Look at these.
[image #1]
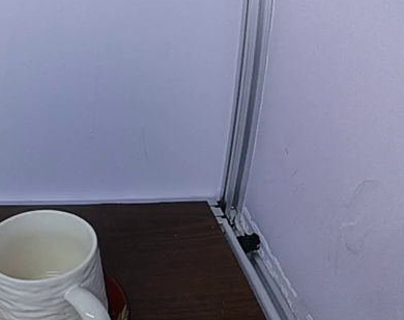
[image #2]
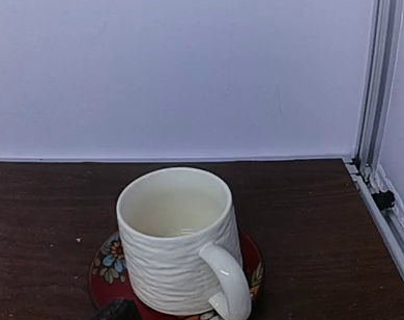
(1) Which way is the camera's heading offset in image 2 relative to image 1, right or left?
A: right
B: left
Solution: B
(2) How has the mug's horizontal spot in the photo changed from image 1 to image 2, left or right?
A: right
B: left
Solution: A
